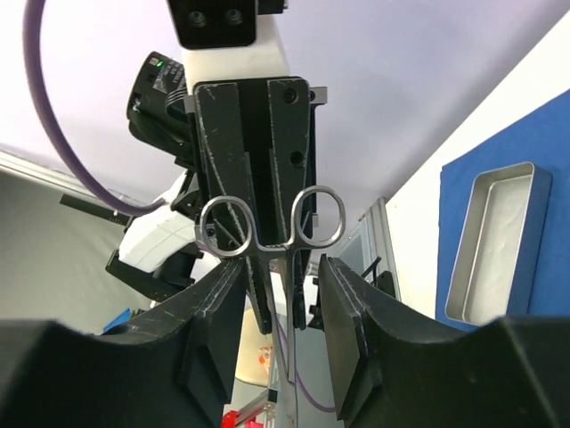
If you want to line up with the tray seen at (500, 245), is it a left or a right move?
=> right
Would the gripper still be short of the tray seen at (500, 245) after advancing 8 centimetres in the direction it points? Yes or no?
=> yes
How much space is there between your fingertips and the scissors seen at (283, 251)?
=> 0.7 centimetres
